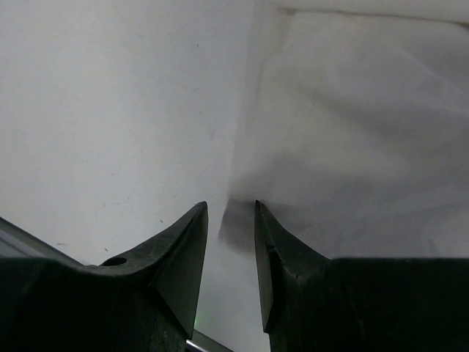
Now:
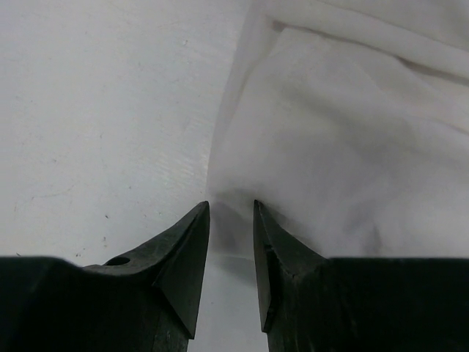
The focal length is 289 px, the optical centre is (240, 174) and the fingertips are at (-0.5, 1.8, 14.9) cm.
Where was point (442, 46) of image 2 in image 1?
out of view
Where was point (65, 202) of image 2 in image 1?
[128, 209]
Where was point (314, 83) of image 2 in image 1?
[337, 77]
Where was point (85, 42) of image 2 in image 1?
[109, 63]
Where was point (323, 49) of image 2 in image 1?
[347, 31]
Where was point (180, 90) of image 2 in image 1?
[201, 99]
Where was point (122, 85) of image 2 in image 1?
[148, 100]
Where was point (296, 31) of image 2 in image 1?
[311, 14]
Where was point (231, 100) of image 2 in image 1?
[251, 103]
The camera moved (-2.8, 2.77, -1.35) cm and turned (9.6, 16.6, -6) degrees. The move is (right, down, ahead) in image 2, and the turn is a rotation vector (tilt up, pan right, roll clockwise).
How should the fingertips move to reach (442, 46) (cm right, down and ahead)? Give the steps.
In image 1: out of view, so can't triangulate
Depth ≈ 13.1 cm
Right of the camera ≈ 9.3 cm
Down from the camera ≈ -5.9 cm
Offset = (right, down, depth) - fingertips = (9.3, -5.9, 13.1) - (-0.5, 1.8, 14.9) = (9.8, -7.7, -1.8) cm
Would the fingertips close on that exact spot? no
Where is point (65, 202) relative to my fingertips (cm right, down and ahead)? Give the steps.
In image 1: (128, 209)
Lens distortion: small
Without the rotation = (128, 209) rotated by (-9.6, -16.6, 6) degrees = (2, 251)
Parallax in x = 2 - 65 = -63 px
Pixels from centre = 2 - 240 = -238 px
Depth = (focal length * move right - pixels from centre * move ahead) / parallax = (289 * (-2.8) - (-238) * (-1.35)) / (-63) = (-809.2 - 321.3) / (-63) = -1130.5 / (-63) = 17.9 cm
Right of the camera ≈ -11.0 cm
Down from the camera ≈ 1.8 cm
Offset = (right, down, depth) - fingertips = (-11.0, 1.8, 17.9) - (-0.5, 1.8, 14.9) = (-10.5, 0.0, 3.0) cm
Would the fingertips close on that exact spot? no
